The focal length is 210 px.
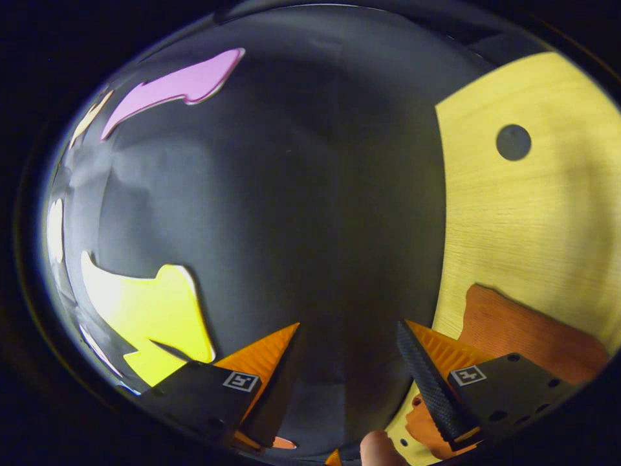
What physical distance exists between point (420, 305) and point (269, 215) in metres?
0.333

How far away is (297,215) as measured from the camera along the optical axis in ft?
0.890

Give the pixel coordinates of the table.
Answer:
[548, 220]

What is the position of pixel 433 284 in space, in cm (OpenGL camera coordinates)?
(23.5, -11.5, -34.1)

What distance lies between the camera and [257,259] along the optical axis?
26.3 cm

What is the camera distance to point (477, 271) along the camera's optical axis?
0.241 metres

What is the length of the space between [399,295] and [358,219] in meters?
0.174

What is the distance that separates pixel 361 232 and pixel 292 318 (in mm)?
180

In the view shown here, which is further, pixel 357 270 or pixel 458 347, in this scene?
pixel 357 270

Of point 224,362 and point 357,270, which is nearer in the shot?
point 224,362

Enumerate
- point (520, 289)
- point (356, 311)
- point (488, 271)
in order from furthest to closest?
point (356, 311)
point (488, 271)
point (520, 289)

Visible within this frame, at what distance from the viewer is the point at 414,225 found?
0.317 m

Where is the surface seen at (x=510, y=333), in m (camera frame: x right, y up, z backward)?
(0.265, -0.161, -0.149)

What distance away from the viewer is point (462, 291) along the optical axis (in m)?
0.270

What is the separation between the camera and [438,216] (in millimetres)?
324

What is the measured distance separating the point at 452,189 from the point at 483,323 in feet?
0.895

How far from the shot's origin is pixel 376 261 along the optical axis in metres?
0.308

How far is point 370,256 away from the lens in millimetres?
305
